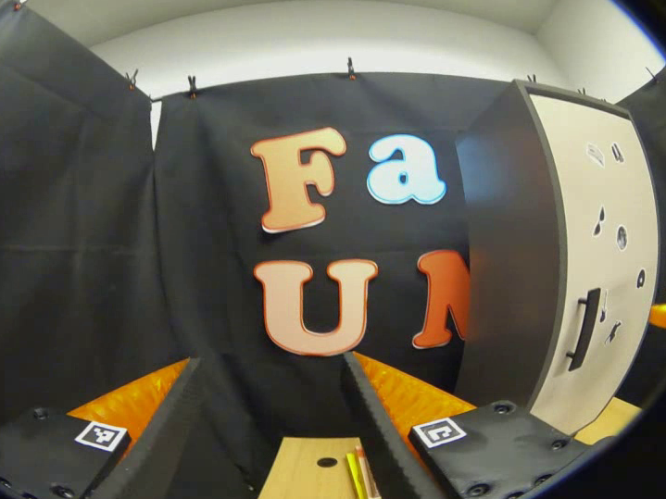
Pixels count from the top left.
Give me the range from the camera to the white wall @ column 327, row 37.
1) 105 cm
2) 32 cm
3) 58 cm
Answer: 1
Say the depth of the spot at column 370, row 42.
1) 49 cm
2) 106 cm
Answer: 2
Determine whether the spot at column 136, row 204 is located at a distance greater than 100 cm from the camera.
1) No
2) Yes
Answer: 1
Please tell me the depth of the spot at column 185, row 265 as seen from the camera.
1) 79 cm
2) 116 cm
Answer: 1
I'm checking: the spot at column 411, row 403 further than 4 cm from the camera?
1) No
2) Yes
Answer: 2
